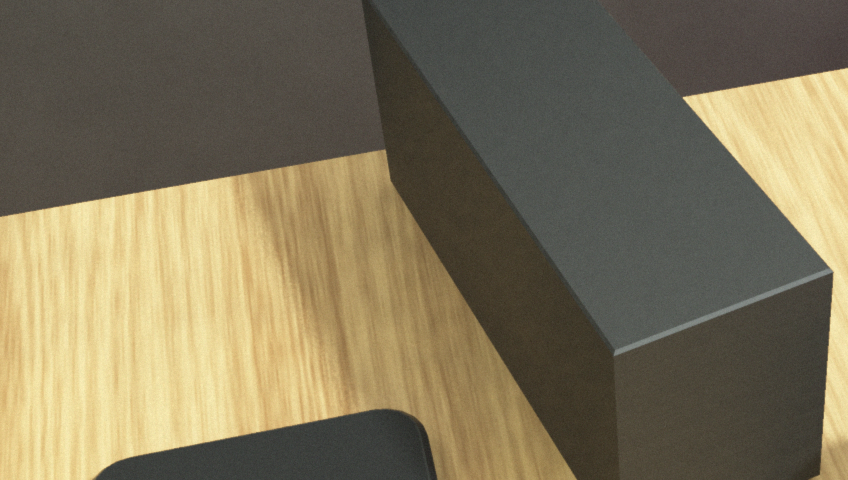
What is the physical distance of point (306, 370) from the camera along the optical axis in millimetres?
414

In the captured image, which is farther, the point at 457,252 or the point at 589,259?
the point at 457,252

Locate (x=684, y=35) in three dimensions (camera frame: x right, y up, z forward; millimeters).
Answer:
(97, 76, 669)

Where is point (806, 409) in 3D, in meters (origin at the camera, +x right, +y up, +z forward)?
(0.077, -0.034, 0.359)

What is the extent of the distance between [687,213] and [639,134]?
26 mm

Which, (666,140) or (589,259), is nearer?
(589,259)

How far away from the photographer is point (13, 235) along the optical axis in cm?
46.0

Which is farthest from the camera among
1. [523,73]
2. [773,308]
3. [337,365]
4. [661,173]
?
[337,365]

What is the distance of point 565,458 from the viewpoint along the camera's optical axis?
0.385 meters

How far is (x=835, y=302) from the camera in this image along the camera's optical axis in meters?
0.412

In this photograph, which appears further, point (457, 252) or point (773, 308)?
point (457, 252)

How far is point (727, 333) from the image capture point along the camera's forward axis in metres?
0.334

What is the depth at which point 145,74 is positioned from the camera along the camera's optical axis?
646mm

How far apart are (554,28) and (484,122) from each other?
0.114ft

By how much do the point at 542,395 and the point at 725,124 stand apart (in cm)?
11.2

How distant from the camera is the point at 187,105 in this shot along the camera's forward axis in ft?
2.158

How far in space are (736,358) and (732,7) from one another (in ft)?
1.133

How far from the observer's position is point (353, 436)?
387 mm

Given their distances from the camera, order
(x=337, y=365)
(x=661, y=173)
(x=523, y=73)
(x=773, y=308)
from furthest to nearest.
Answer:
(x=337, y=365) > (x=523, y=73) > (x=661, y=173) > (x=773, y=308)

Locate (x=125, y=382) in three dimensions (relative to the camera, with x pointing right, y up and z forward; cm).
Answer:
(-7.0, -3.3, 41.8)

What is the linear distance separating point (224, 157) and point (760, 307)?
0.373 meters

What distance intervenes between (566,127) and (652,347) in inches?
2.48

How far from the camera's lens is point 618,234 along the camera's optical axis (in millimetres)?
348
